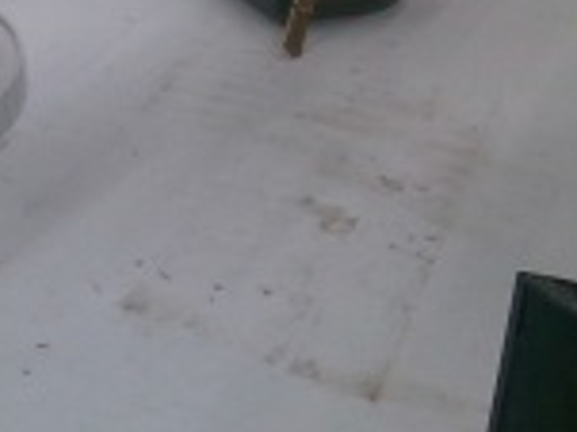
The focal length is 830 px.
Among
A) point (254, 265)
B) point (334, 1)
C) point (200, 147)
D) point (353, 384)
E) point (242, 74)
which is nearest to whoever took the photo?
point (353, 384)

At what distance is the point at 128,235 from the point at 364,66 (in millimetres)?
156

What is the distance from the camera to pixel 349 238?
274 mm

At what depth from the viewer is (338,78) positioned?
1.201ft

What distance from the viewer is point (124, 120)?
12.68 inches

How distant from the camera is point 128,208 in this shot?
10.77 inches

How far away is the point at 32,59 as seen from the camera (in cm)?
35.8

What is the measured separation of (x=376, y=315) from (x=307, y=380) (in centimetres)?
3.5

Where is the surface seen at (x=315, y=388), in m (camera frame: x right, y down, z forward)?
(0.006, 0.045, 0.219)

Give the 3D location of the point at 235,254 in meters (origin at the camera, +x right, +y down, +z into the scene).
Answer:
(-0.017, 0.012, 0.261)

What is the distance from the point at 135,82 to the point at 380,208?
0.399 feet

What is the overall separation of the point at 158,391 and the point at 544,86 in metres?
0.234

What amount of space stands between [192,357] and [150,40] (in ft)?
0.665

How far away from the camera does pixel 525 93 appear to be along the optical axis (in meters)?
0.369

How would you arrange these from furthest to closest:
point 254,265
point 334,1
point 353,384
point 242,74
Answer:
1. point 334,1
2. point 242,74
3. point 254,265
4. point 353,384

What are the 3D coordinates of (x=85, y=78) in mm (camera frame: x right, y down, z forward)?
(-85, -58, 347)

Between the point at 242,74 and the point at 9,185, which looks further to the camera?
the point at 242,74

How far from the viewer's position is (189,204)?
28.0 cm

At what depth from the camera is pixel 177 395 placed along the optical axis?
0.209m

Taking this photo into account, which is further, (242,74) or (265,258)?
(242,74)

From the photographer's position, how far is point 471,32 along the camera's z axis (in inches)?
16.47

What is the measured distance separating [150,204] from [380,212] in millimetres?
75
